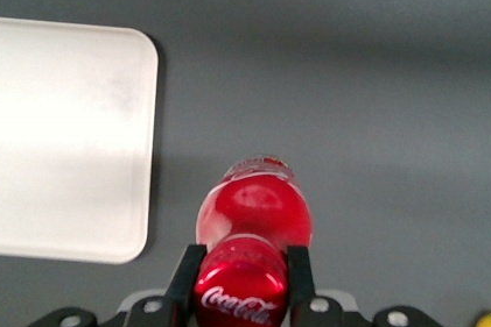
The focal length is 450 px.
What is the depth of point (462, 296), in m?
0.539
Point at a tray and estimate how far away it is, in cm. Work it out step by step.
Position in the image: (13, 147)
Edge pixels: (9, 255), (26, 22)
Apparent size = √((26 - 9)² + (255 - 22)²) = 234 px
Physical size ≈ 26.9 cm
Depth = focal length × physical size / apparent size = 450 × 26.9 / 234 = 51.7 cm
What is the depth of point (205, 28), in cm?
50.0
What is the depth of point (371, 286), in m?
0.535
